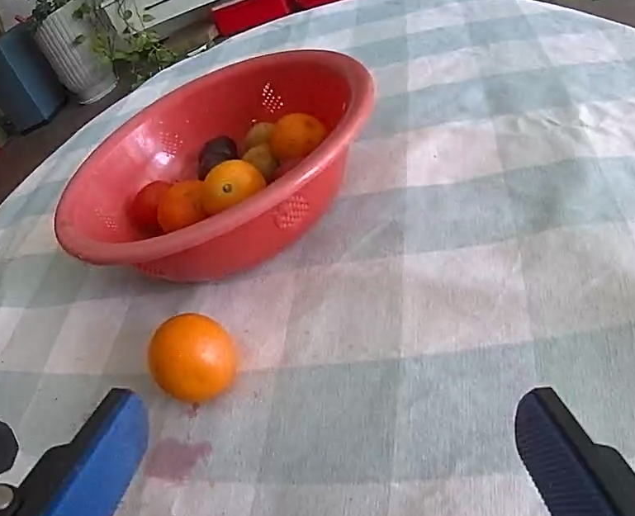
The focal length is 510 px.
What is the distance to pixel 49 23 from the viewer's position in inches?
74.46

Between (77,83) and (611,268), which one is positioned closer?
(611,268)

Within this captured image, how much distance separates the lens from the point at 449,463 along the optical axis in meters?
0.161

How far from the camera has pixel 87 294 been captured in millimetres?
308

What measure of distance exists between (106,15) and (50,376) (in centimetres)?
216.6

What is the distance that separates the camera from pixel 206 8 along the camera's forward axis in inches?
83.73

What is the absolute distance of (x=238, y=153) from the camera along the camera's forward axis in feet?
1.145

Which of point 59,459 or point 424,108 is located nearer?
point 59,459

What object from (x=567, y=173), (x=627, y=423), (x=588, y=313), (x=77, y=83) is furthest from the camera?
(x=77, y=83)

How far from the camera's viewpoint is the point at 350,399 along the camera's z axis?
194mm

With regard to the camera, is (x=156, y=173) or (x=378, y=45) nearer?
(x=156, y=173)

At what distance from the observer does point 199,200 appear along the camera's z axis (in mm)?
279

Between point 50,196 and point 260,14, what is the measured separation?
1.887m

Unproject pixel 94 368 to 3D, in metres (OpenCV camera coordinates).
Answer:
(-0.124, 0.062, 0.258)

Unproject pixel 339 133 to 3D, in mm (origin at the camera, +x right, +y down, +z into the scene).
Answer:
(10, -55, 219)

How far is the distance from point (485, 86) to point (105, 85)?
233.2cm

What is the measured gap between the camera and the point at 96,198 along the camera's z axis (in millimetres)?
297

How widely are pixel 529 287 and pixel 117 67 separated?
249.7cm

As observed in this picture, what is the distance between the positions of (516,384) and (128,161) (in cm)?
28.0

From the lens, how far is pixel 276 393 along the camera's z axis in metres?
0.208

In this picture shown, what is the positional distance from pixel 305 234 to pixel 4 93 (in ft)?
8.697

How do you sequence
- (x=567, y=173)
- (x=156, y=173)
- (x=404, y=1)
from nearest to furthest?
(x=567, y=173), (x=156, y=173), (x=404, y=1)

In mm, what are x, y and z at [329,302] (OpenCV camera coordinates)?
(6, 20, 232)
